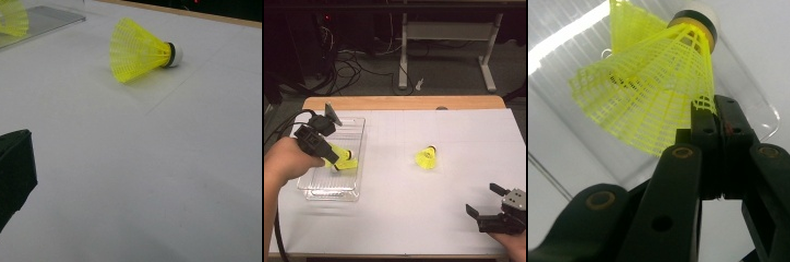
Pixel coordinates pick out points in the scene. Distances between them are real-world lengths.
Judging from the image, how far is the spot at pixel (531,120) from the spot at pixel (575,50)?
~7.9cm

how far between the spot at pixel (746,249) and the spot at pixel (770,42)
Best guess: 23.1cm.

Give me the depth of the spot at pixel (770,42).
Close to 22.6cm.

